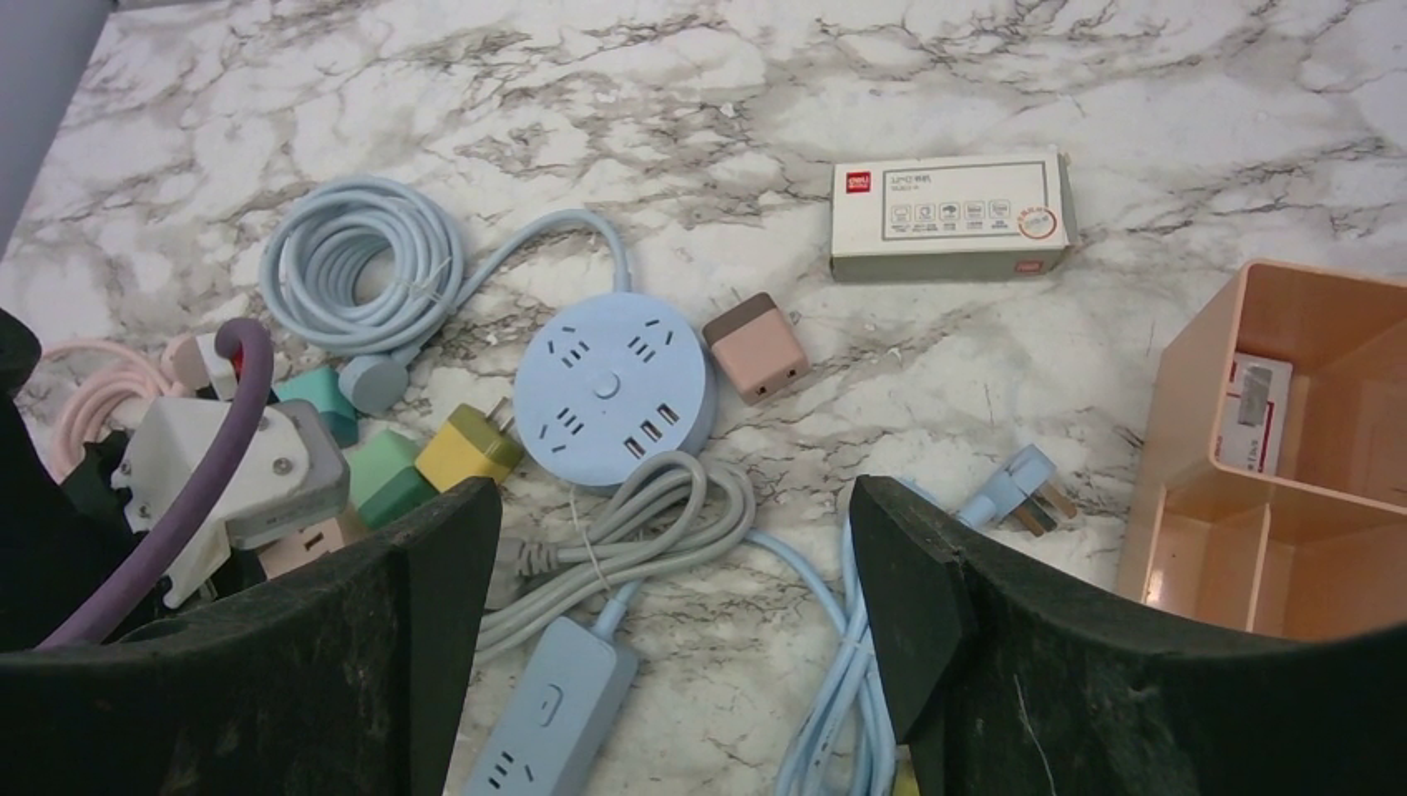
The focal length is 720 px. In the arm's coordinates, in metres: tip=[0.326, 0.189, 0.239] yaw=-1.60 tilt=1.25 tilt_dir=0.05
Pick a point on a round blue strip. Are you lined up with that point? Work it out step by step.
Round blue strip: pixel (611, 390)
Where the gripper would land if it went straight down: (803, 595)
Offset right in the image ≈ -0.090 m
Offset up in the image ≈ 0.103 m
Image right, in the arm's axes = (cos(yaw), sin(yaw)) = (cos(-1.60), sin(-1.60)) = (-0.029, -1.000)
Image up, in the arm's axes = (-sin(yaw), cos(yaw)) = (1.000, -0.029)
Move = offset right × image right + offset up × image up = -0.090 × (-0.029, -1.000) + 0.103 × (1.000, -0.029) = (0.106, 0.087) m
New position = tip + move = (0.326, 0.189) + (0.106, 0.087) = (0.432, 0.276) m
Distance to move = √(0.106² + 0.087²) = 0.137 m
Lined up (within 0.02 m)? 0.137 ≥ 0.02, so no
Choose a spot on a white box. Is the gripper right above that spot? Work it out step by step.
White box: pixel (949, 218)
Where the gripper would land if it went straight down: (803, 595)
Offset right in the image ≈ 0.089 m
Offset up in the image ≈ 0.176 m
Image right, in the arm's axes = (cos(yaw), sin(yaw)) = (cos(-1.60), sin(-1.60)) = (-0.029, -1.000)
Image up, in the arm's axes = (-sin(yaw), cos(yaw)) = (1.000, -0.029)
Move = offset right × image right + offset up × image up = 0.089 × (-0.029, -1.000) + 0.176 × (1.000, -0.029) = (0.173, -0.094) m
New position = tip + move = (0.326, 0.189) + (0.173, -0.094) = (0.499, 0.095) m
Distance to move = √(0.173² + (-0.094)²) = 0.197 m
Lined up (within 0.02 m)? 0.197 ≥ 0.02, so no
